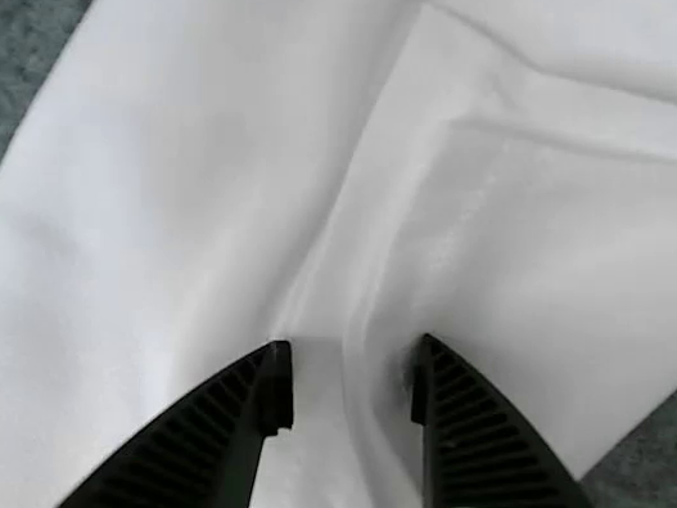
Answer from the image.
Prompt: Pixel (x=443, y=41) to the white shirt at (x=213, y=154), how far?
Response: 5.5 centimeters

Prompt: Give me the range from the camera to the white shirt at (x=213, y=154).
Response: 13.2 centimeters

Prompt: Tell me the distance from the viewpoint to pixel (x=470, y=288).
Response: 12.5 centimeters

